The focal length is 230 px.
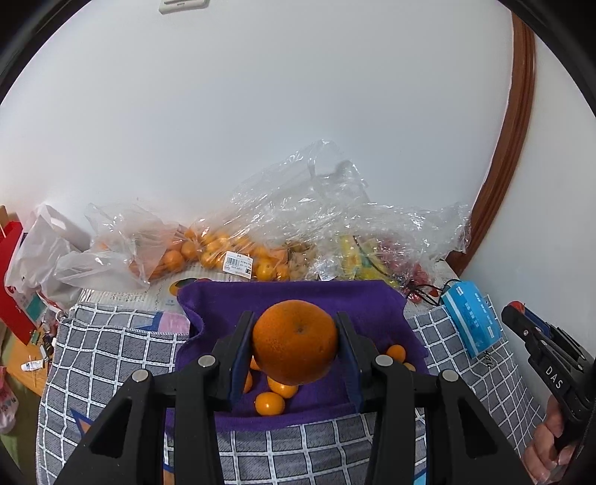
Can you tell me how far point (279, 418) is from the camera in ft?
0.686

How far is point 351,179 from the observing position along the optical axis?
1.373 ft

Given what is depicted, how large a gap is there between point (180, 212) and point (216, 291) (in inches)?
7.69

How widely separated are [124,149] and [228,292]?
0.334 metres

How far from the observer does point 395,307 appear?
1.203 ft

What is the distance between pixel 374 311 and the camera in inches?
15.10

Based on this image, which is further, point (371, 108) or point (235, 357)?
point (371, 108)

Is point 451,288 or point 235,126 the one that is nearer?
point 235,126

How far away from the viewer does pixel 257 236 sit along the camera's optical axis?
1.311 ft

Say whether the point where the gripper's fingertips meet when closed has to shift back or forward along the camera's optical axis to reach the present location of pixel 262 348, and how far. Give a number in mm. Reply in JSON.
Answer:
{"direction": "back", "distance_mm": 36}

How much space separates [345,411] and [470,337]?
30.5 centimetres

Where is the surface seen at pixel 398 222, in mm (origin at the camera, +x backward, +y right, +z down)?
(-345, 170, -60)

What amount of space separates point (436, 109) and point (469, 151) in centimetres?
16.4

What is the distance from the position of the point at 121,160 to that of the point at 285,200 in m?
0.332

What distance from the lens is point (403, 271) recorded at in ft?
1.371

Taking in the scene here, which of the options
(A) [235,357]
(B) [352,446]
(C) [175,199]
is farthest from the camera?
(C) [175,199]

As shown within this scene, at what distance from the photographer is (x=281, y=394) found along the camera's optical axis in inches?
9.44

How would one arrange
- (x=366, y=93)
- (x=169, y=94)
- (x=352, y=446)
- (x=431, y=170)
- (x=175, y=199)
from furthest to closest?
(x=431, y=170), (x=175, y=199), (x=366, y=93), (x=169, y=94), (x=352, y=446)

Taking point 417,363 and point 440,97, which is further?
point 440,97

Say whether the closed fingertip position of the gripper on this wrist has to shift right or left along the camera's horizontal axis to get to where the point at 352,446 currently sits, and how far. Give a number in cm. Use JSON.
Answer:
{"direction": "right", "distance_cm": 7.4}

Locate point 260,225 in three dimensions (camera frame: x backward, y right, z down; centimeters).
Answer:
(-39.4, -5.9, -5.9)

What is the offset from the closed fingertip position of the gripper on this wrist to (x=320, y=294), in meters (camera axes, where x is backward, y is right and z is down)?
(-0.253, 0.045, 0.024)

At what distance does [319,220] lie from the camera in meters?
0.411

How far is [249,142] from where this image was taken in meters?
0.353

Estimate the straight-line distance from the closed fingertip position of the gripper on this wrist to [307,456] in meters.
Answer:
0.210

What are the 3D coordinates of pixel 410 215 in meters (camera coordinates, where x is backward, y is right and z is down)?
(-0.329, 0.186, -0.071)

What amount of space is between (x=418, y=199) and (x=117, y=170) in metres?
0.663
